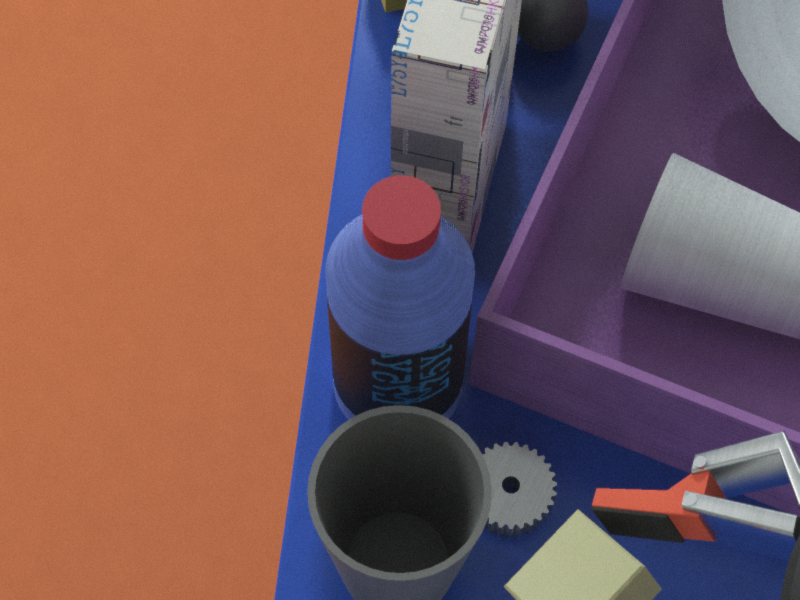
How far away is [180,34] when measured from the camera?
74.18 inches

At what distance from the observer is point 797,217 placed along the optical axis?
73.2 centimetres

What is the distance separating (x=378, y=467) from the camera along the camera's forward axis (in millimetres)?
686

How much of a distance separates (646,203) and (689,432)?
0.472 feet

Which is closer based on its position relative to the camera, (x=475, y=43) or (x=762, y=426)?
(x=475, y=43)

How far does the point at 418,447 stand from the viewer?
2.201 ft

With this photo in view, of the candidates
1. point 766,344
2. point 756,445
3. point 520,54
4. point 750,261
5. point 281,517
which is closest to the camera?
point 756,445

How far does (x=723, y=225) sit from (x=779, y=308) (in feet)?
0.149

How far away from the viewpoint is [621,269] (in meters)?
0.784

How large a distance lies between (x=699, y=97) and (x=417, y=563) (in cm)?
28.9

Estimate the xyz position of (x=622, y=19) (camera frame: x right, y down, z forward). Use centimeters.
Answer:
(10.6, -13.3, 76.2)

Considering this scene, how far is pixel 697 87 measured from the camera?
831 mm

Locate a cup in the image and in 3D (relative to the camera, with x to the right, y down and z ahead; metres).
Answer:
(399, 502), at (0.000, 0.091, 0.718)

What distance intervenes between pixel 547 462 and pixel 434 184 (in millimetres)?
141

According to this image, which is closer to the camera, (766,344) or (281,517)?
(766,344)

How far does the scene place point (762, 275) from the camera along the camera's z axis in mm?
720

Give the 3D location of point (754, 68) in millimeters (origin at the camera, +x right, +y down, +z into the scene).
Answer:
(173, -113, 783)

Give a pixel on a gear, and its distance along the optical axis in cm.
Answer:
(527, 485), 72.3 cm

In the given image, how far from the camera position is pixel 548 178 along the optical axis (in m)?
0.723
